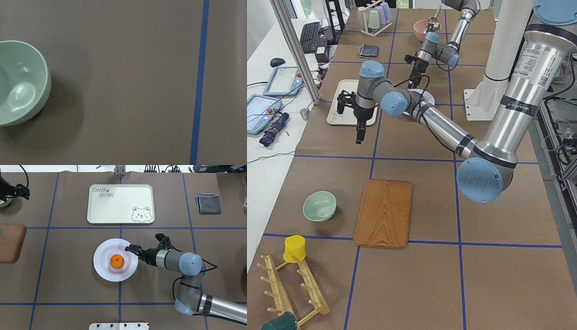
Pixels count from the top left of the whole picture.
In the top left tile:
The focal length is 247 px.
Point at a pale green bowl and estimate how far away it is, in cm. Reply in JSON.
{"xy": [8, 81], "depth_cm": 40.3}
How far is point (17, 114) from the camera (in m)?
0.386
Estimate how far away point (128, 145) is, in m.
0.372
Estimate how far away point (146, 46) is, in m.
0.424
